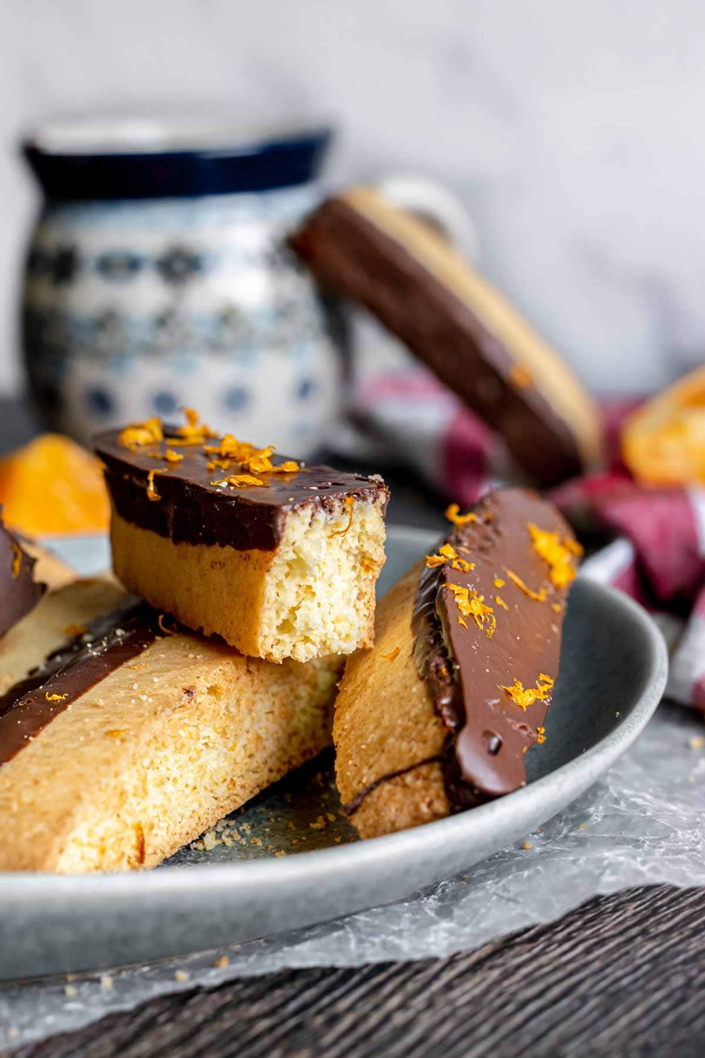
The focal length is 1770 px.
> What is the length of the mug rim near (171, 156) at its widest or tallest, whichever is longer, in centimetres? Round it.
8 centimeters
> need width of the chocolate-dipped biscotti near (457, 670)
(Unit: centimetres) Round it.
3 centimeters
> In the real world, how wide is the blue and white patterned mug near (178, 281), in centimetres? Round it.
11 centimeters
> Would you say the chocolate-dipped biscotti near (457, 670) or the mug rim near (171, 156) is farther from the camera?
the mug rim
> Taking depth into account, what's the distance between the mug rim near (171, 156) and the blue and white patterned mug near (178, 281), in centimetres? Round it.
4 centimeters
